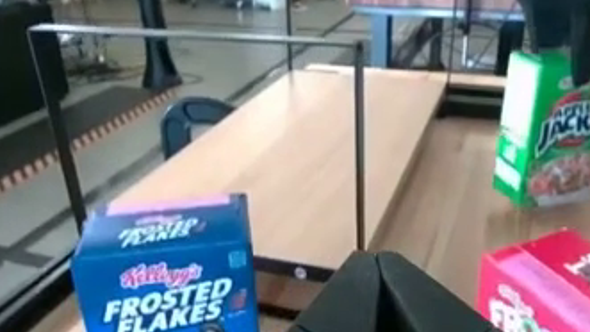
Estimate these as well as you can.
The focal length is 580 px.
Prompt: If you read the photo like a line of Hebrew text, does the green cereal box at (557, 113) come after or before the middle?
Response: before

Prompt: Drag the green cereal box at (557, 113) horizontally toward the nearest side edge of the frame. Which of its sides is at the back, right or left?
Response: left

